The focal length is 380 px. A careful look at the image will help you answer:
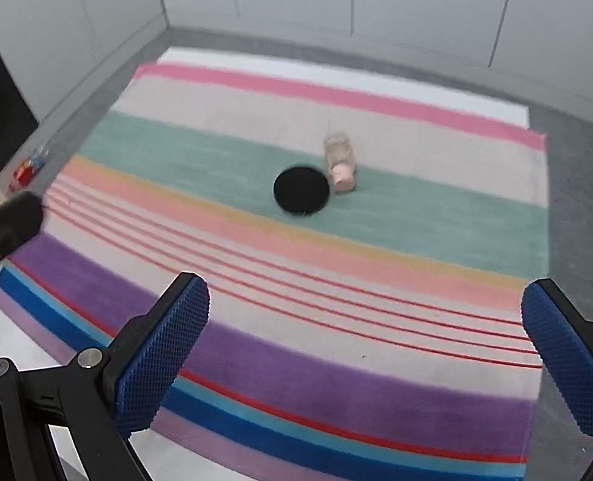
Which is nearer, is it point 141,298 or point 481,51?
point 141,298

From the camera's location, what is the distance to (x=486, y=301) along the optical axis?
0.288 meters

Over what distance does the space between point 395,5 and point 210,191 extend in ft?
3.086

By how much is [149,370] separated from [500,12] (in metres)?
1.139

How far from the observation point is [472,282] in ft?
0.981

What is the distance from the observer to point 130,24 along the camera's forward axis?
1.263m

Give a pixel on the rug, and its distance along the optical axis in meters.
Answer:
(336, 371), 0.281 meters

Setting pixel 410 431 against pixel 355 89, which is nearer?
pixel 410 431

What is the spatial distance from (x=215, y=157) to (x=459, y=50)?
0.955 metres

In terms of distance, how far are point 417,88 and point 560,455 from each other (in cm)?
77.7

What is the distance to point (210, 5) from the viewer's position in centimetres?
126.0

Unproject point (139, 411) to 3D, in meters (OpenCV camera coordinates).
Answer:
(-0.038, 0.041, 0.076)

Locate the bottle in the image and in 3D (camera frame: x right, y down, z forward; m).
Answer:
(341, 162), at (0.042, -0.074, 0.350)

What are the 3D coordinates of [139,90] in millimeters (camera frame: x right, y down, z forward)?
(-237, -203, 483)

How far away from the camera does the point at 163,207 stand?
0.376 metres

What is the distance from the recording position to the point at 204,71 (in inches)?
19.05

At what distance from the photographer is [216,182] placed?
384 mm

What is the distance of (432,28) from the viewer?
95.3cm

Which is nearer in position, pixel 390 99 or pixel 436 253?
pixel 436 253

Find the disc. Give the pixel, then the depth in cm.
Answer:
(301, 190), 35.7 cm
